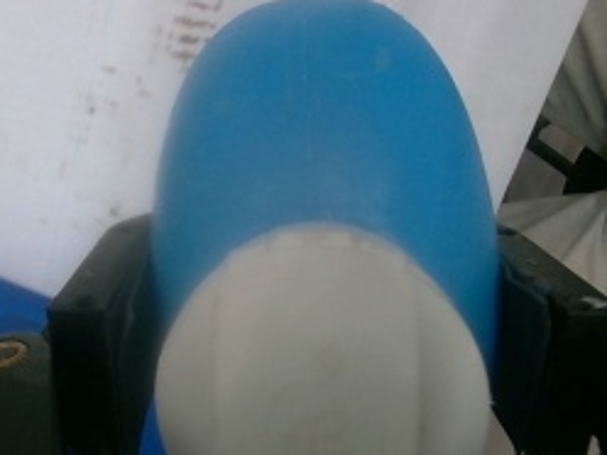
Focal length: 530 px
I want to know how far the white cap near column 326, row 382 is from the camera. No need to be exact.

0.06 m

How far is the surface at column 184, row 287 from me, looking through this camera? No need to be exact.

0.07 m

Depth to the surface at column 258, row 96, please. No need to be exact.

0.08 m

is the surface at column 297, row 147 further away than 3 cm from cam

Yes

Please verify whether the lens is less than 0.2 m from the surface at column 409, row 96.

Yes

